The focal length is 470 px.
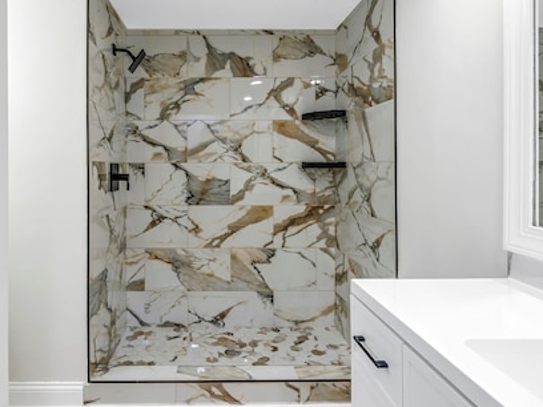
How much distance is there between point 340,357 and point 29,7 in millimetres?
2941

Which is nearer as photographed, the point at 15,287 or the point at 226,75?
the point at 15,287

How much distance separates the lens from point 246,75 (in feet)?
12.6

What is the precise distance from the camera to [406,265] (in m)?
2.54

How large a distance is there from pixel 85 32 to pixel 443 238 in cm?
220

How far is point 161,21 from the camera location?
346 cm

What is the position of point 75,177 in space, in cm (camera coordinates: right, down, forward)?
(-114, -15, 260)

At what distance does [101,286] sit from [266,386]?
1.20 metres

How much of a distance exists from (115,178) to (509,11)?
98.9 inches

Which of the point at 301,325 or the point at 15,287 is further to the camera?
the point at 301,325

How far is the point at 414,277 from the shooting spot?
243 cm

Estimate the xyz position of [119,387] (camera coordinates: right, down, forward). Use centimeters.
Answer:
(-88, 106, 263)

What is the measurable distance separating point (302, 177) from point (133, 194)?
141cm

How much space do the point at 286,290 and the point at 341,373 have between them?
1139 mm

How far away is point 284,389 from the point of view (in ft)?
8.90

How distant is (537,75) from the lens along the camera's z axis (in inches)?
60.1

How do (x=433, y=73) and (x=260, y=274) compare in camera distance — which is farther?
(x=260, y=274)

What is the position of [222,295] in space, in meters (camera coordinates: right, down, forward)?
(-0.41, 0.77, 3.87)

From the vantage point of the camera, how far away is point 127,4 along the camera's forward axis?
3111 mm

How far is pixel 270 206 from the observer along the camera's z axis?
12.8 ft

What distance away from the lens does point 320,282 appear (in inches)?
156
